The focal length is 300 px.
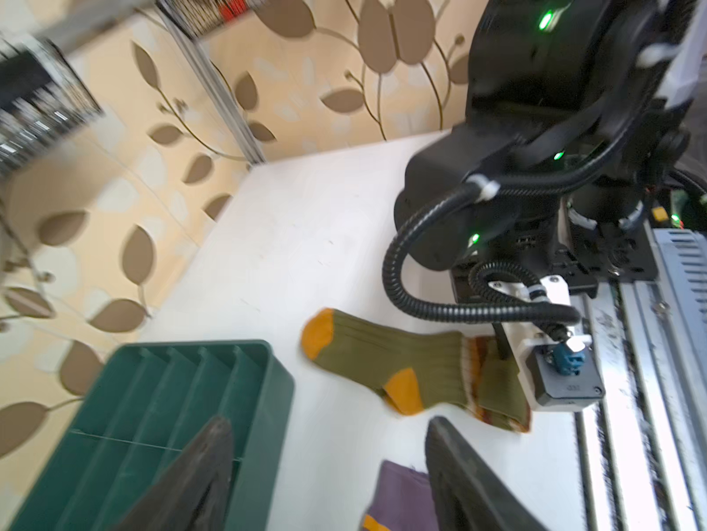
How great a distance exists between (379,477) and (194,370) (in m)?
0.29

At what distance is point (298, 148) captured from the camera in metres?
0.85

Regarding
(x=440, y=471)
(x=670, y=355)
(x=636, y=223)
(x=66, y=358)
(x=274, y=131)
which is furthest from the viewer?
(x=274, y=131)

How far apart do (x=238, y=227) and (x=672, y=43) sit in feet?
2.23

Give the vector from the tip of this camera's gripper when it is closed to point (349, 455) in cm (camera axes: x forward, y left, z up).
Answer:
(23.8, -0.2, -14.7)

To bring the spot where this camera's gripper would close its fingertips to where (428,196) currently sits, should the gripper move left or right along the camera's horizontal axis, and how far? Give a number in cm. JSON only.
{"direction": "right", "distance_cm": 5.2}

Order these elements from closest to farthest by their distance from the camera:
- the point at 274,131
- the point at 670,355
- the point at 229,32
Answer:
1. the point at 670,355
2. the point at 229,32
3. the point at 274,131

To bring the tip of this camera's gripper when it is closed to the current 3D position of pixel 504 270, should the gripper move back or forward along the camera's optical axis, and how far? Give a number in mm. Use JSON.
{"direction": "forward", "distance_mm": 152}

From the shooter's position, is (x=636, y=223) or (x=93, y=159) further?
(x=93, y=159)

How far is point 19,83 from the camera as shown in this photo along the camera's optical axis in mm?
319

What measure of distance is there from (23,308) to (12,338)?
44 millimetres

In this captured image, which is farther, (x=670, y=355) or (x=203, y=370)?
(x=203, y=370)

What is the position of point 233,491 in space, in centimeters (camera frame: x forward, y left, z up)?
(26.5, 11.1, -19.5)

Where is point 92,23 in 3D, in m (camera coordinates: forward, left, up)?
(0.500, 0.474, 0.410)

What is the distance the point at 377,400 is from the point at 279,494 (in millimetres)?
146

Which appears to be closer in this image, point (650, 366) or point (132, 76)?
point (650, 366)

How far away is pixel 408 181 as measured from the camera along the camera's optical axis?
0.19m

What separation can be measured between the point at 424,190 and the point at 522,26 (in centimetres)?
9.8

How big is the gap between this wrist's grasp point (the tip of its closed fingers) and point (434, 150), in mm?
158

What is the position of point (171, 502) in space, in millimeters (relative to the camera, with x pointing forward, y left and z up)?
(59, 38, -47)

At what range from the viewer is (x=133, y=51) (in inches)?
22.73

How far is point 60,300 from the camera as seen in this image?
479 millimetres

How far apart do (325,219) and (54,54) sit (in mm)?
435

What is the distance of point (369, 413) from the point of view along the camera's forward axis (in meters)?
0.35

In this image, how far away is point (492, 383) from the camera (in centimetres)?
30.8

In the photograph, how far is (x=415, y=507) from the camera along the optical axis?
27.5 centimetres

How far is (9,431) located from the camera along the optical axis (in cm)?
42.4
